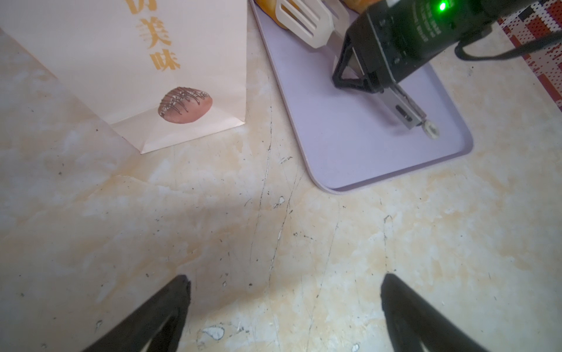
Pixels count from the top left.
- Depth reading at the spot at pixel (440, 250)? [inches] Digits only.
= 9.1
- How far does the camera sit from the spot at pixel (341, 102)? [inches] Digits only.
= 10.6
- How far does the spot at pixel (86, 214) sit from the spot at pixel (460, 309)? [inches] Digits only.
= 14.8
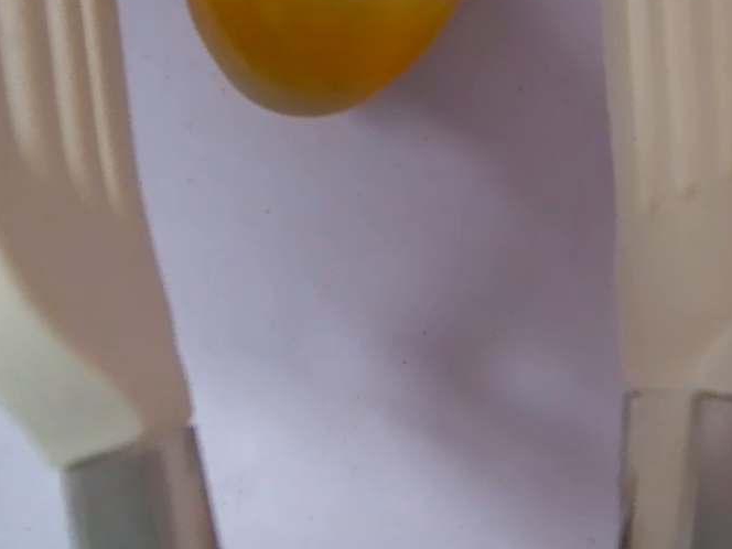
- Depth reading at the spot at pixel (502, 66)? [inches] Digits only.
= 4.7
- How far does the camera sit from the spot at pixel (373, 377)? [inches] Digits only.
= 5.3
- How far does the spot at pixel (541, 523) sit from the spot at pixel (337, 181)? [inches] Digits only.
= 2.9
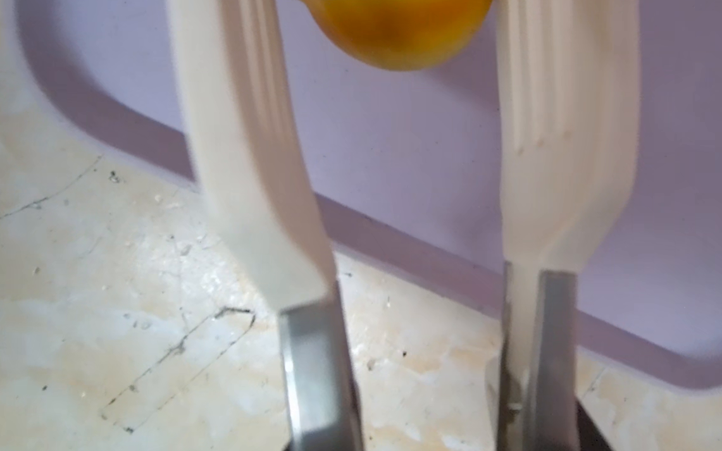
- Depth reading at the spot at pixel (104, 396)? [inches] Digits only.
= 6.5
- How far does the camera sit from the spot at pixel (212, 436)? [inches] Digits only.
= 6.7
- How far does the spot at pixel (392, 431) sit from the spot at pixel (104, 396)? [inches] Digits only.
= 3.8
